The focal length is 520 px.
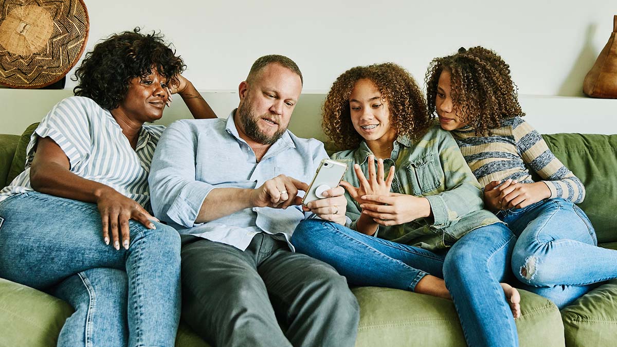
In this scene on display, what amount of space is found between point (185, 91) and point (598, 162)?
5.49 ft

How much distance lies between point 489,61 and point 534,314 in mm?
1005

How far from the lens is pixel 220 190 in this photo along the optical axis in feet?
5.13

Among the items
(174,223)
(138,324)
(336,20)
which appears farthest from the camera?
(336,20)

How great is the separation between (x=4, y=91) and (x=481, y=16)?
7.33 feet

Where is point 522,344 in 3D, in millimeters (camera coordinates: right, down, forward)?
(541, 432, 1326)

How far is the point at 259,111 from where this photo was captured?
5.78ft

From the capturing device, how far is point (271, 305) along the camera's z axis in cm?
129

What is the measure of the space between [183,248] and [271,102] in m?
0.57

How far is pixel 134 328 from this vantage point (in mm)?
1194

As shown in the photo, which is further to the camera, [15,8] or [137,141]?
[15,8]

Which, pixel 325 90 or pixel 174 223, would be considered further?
pixel 325 90

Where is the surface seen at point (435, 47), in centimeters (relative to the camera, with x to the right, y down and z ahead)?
(62, -62, 257)

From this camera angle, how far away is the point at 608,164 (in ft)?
6.83

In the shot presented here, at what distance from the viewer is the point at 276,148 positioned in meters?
1.81

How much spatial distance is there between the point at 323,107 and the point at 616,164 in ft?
3.90

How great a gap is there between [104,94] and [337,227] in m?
0.94

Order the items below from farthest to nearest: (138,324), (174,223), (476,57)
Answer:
(476,57) → (174,223) → (138,324)

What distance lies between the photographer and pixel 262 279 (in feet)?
4.83

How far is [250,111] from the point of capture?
69.7 inches

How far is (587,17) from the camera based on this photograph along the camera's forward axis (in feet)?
8.53

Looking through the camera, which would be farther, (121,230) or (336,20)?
(336,20)

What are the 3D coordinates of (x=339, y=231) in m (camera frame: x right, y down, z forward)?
(0.09, 0.17, 1.56)
